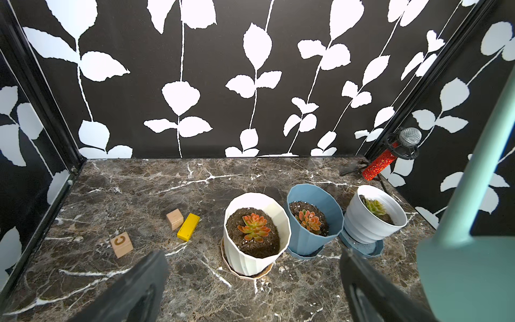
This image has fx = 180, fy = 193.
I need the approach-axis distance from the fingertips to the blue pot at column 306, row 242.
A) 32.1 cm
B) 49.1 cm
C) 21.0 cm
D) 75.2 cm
C
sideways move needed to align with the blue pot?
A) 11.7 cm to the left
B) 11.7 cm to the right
B
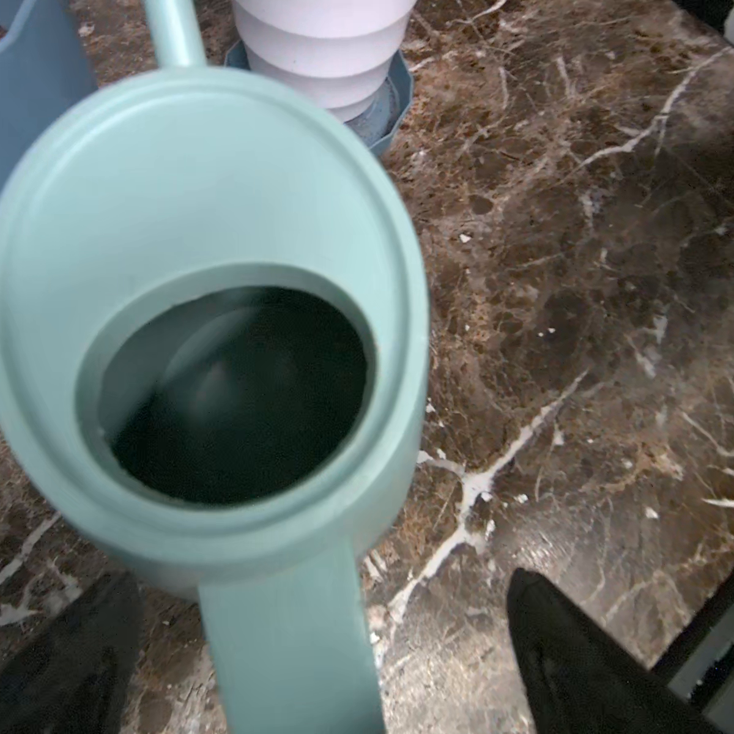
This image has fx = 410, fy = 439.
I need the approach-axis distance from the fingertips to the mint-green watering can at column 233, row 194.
2.2 cm
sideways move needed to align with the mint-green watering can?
1.7 cm to the left
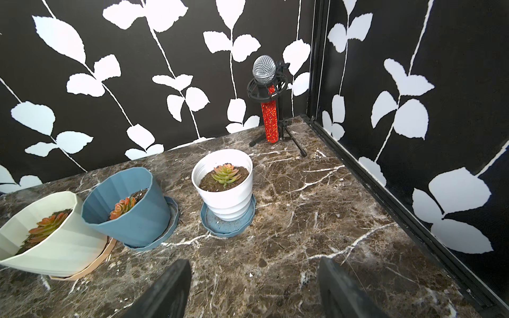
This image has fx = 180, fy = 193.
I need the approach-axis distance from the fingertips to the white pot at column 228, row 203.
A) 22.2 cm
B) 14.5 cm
A
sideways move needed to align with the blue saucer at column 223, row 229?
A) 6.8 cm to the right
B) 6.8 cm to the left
B
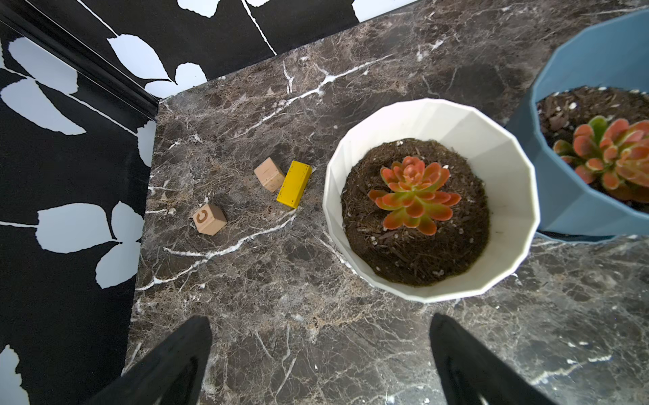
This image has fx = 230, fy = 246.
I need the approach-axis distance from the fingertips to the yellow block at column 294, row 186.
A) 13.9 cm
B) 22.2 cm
B
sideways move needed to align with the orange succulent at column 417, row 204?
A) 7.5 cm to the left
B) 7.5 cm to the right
B
